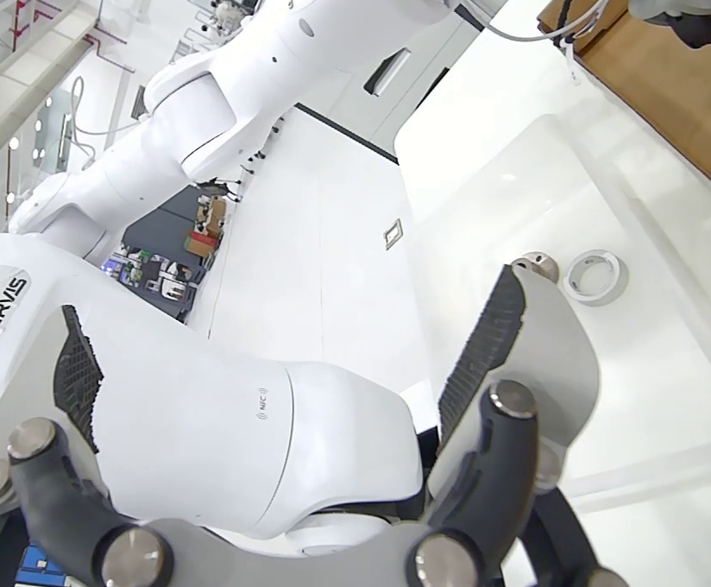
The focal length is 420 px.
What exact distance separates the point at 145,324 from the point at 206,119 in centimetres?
22.6

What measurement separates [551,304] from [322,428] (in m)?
0.43

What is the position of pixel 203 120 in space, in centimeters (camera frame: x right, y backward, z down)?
(-14.6, -37.0, -16.3)

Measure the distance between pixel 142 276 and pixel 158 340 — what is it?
4.37m

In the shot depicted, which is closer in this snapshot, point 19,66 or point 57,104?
point 19,66

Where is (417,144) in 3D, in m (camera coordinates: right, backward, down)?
(0.107, -0.783, -0.277)

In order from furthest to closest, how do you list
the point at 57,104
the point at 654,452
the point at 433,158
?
the point at 57,104 > the point at 433,158 > the point at 654,452

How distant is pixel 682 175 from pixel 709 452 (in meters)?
0.22

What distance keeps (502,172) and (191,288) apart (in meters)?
4.55

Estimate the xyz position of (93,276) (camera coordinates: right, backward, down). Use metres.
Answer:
(-0.279, -0.403, -0.017)

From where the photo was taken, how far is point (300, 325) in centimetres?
274.6

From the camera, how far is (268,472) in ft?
1.47

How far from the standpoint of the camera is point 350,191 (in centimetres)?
278.3

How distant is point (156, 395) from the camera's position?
398mm

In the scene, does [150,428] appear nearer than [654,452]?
No

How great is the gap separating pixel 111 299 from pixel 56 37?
21.823 feet

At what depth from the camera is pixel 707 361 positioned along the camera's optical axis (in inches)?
12.28

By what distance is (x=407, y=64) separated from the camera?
924 mm

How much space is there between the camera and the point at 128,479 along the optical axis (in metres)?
0.37

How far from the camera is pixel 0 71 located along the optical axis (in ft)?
14.30

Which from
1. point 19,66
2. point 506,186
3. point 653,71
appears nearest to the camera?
point 653,71

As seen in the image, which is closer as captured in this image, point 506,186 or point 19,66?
point 506,186

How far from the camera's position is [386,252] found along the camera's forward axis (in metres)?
2.12
